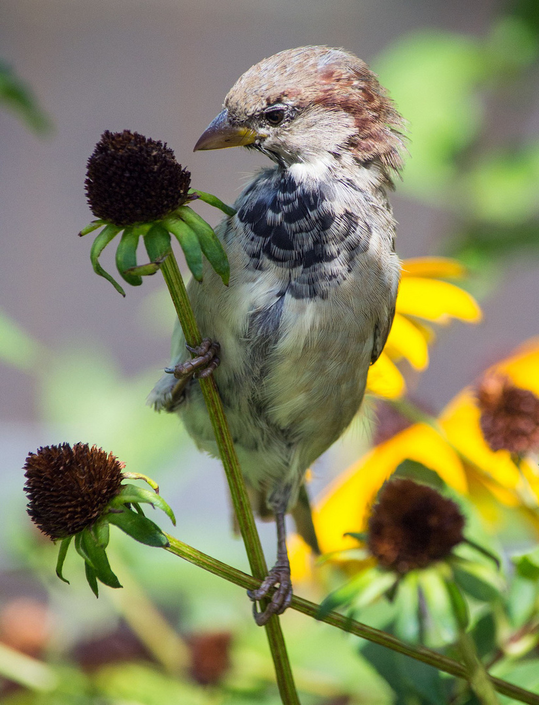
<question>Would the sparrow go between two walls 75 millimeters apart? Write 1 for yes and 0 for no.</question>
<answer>1</answer>
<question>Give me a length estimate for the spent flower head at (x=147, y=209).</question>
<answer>30 millimeters</answer>
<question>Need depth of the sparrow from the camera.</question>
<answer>218 millimeters</answer>
